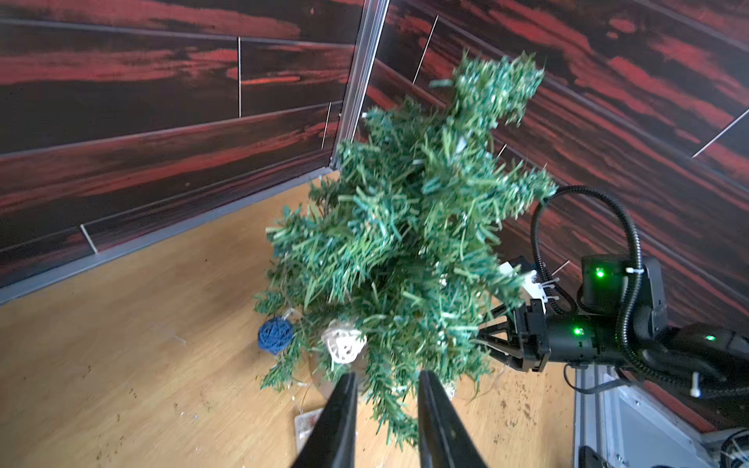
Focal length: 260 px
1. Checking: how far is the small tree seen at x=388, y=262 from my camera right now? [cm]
Somewhere near 18.3 cm.
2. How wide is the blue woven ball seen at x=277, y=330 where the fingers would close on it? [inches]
roughly 1.2 in
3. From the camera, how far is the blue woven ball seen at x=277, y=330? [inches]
It's about 9.4 in away.
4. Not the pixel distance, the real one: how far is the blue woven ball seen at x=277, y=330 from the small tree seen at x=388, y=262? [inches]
Looks like 5.1 in.
